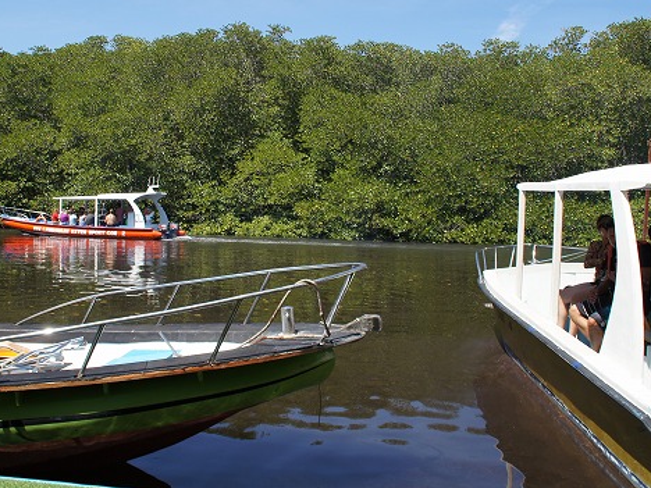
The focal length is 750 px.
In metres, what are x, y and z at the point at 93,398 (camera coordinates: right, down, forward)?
(-1.85, 1.23, 5.97)

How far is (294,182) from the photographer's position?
124 feet

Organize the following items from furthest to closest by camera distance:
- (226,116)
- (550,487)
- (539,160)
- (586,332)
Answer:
(226,116)
(539,160)
(586,332)
(550,487)

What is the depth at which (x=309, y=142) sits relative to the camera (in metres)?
39.5

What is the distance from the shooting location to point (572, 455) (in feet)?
23.9

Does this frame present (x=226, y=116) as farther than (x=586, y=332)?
Yes

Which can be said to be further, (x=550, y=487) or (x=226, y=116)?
(x=226, y=116)

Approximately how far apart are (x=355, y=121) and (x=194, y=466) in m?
32.5

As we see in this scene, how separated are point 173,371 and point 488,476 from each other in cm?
301

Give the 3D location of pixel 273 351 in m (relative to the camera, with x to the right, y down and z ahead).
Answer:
(-0.45, 0.91, 6.41)

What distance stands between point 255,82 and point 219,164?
19.2 ft

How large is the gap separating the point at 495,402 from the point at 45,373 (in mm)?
5394

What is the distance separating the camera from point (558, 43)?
57.0m

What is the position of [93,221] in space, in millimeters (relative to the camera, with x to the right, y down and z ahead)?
(-11059, -1064, 35382)

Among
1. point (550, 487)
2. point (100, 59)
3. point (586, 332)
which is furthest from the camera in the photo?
point (100, 59)

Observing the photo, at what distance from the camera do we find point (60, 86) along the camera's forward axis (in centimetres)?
4785

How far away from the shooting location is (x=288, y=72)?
4370cm

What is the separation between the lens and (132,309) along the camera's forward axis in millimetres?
14615

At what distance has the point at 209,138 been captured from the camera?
41322mm

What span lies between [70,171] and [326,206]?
14.5 m

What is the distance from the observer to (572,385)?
767cm

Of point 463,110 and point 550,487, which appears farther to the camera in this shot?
point 463,110

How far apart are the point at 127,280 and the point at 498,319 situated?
11145 mm
